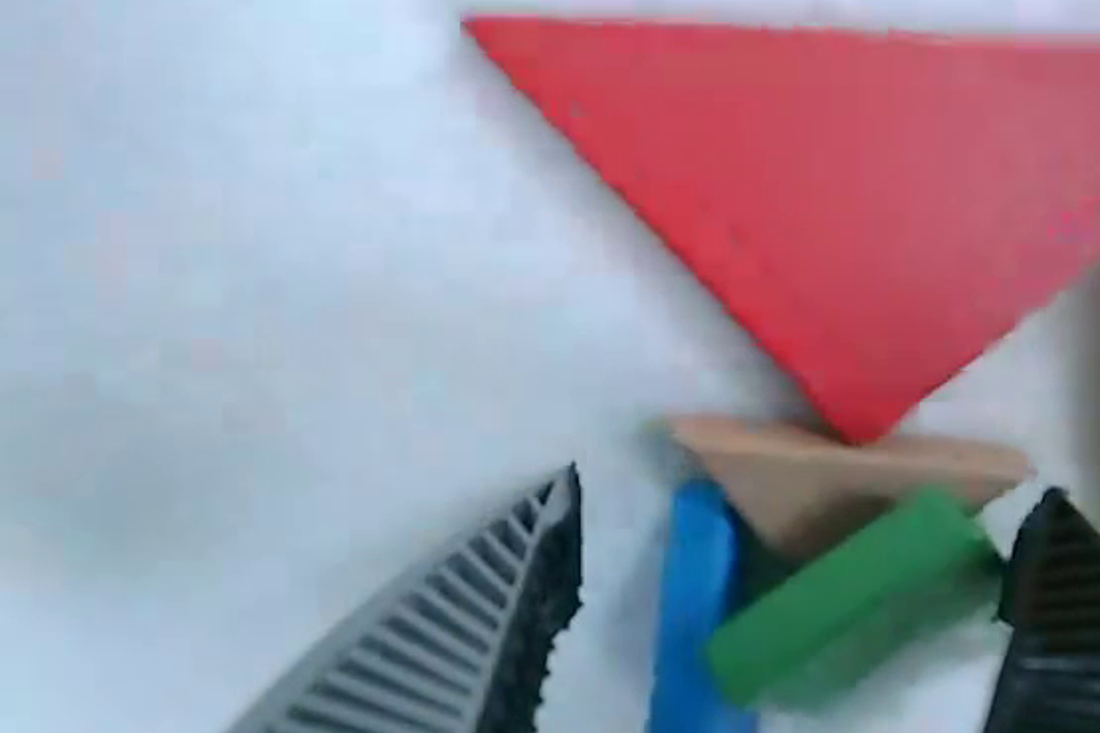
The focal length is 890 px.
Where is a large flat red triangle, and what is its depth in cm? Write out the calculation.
Pixel: (892, 201)
Edge pixels: (848, 436), (866, 32)
Size in pixels = sqrt((866 - 848)^2 + (436 - 32)^2) = 404 px
True size: about 5.2 cm
Distance from the camera = focal length * true size / size in pixels = 890 * 5.2 / 404 = 11.5 cm
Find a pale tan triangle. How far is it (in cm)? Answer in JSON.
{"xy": [833, 468], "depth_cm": 11.9}
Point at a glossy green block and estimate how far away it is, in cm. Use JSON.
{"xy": [853, 599], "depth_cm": 11.2}
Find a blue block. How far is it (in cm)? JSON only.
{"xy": [698, 625], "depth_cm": 12.2}
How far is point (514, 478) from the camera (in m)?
0.13
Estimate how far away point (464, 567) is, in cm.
10.3
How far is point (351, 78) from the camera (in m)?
0.11
